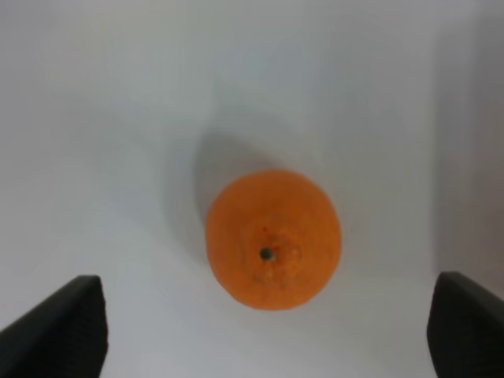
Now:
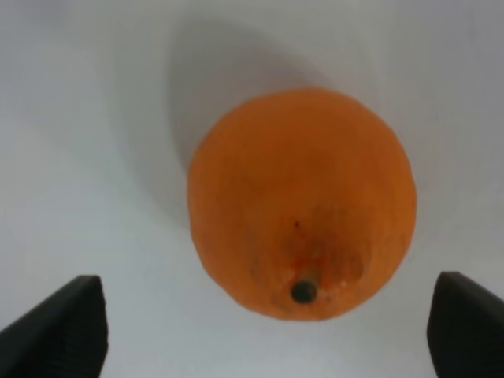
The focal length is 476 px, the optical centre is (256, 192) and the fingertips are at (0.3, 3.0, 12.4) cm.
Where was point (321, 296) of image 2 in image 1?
[279, 268]
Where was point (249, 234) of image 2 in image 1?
[240, 239]
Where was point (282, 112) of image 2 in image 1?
[259, 178]
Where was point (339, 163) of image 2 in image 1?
[289, 201]
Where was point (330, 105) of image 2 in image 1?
[285, 175]
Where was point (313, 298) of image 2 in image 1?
[272, 256]
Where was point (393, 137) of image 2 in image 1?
[323, 193]
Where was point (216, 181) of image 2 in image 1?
[222, 216]
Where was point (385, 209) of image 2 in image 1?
[315, 228]
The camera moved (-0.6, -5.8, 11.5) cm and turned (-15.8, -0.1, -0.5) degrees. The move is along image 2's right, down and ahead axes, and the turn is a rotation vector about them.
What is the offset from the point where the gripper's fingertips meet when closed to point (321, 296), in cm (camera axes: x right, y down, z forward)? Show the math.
In image 1: (279, 268)
Lens distortion: small
Corrected for the turn = (279, 268) rotated by (15.8, 0.1, 0.5) degrees = (280, 136)
Shift in y = 136 - 296 = -160 px
Pixels from centre = 136 - 192 = -56 px
Depth = (focal length * move down - pixels from centre * move ahead) / shift = (476 * (-5.8) - (-56) * 11.5) / (-160) = (-2760.8 - (-644)) / (-160) = -2116.8 / (-160) = 13.2 cm
Right of the camera = (x - centre x) * depth / focal length = (321 - 256) * 13.2 / 476 = 1.8 cm
Down from the camera = (y - centre y) * depth / focal length = (296 - 192) * 13.2 / 476 = 2.9 cm
From the fingertips = (right, down, depth) - fingertips = (1.8, 2.9, 13.2) - (0.3, 3.0, 12.4) = (1.5, -0.1, 0.8) cm
If I closed now, would that point be between the fingertips? maybe
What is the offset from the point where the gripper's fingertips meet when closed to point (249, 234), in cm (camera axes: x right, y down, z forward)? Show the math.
In image 1: (240, 239)
Lens distortion: small
Corrected for the turn = (240, 239) rotated by (15.8, 0.1, 0.5) degrees = (241, 107)
Shift in y = 107 - 234 = -127 px
Pixels from centre = 107 - 192 = -85 px
Depth = (focal length * move down - pixels from centre * move ahead) / shift = (476 * (-5.8) - (-85) * 11.5) / (-127) = (-2760.8 - (-977.5)) / (-127) = -1783.3 / (-127) = 14.0 cm
Right of the camera = (x - centre x) * depth / focal length = (249 - 256) * 14.0 / 476 = -0.2 cm
Down from the camera = (y - centre y) * depth / focal length = (234 - 192) * 14.0 / 476 = 1.2 cm
From the fingertips = (right, down, depth) - fingertips = (-0.2, 1.2, 14.0) - (0.3, 3.0, 12.4) = (-0.5, -1.8, 1.6) cm
If I closed now, would that point be between the fingertips? no
